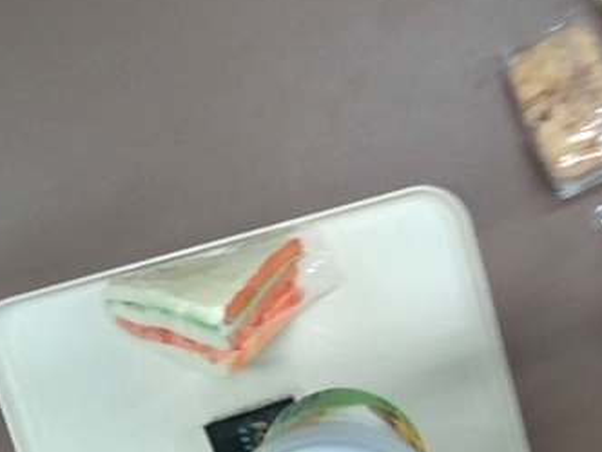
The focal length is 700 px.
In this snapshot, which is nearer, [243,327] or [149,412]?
[243,327]

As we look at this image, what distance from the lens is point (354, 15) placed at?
507 mm

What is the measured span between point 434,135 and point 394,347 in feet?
0.521

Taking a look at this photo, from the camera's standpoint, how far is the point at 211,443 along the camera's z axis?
0.514 meters

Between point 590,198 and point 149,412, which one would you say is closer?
point 590,198

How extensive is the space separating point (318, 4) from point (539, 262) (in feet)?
0.800

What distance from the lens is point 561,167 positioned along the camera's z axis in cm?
43.6

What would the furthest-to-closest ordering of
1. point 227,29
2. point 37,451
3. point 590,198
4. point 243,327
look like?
point 37,451 > point 227,29 > point 590,198 > point 243,327

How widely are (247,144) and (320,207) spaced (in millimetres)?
70

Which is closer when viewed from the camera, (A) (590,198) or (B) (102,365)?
(A) (590,198)

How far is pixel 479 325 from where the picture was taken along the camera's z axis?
19.76 inches

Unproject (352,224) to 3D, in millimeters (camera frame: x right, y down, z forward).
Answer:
(39, -1, 514)

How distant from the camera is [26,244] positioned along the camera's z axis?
55.9 cm

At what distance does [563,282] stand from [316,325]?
0.607ft

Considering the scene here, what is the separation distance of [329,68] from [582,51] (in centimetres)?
17.6

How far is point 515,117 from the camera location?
1.610 ft

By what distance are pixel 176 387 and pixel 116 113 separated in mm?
210

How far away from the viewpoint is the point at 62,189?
55.1 centimetres

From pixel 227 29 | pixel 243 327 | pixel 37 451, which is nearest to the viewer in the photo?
pixel 243 327

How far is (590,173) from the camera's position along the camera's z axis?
0.431 meters

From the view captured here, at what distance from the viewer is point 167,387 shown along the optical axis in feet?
1.791

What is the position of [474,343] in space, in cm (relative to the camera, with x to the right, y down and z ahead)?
(12.8, 8.7, 50.3)

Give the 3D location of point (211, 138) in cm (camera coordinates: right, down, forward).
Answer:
(-6.4, -6.3, 53.0)
